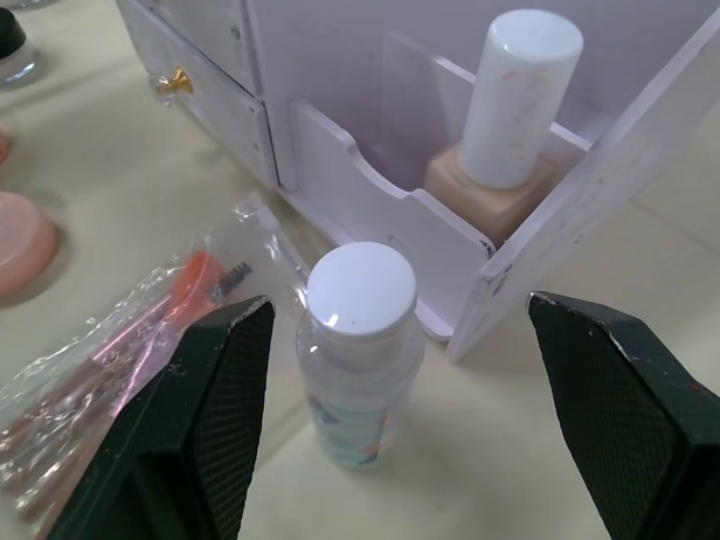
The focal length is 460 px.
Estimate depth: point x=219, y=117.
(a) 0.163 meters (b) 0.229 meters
(b)
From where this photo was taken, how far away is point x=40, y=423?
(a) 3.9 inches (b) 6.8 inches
(b)
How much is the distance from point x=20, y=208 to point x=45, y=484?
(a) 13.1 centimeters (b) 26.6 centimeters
(a)
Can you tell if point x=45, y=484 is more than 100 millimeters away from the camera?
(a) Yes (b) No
(a)
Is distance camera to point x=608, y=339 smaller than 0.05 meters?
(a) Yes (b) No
(b)
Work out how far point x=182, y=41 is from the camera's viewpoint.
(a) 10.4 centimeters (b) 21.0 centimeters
(b)
